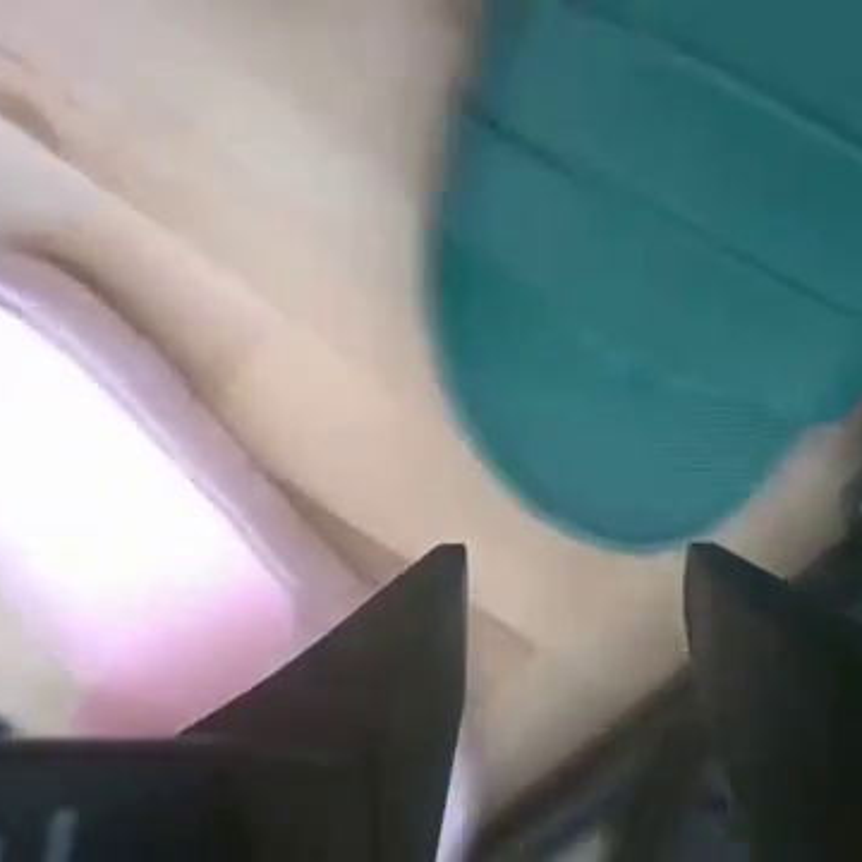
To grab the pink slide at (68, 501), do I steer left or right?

left

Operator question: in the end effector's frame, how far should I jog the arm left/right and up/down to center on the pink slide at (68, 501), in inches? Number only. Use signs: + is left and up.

(4.9, -1.2)

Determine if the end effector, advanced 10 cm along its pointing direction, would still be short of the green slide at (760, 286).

No

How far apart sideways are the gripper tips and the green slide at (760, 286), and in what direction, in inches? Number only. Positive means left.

-1.6

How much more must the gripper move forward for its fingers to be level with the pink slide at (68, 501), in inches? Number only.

3.3

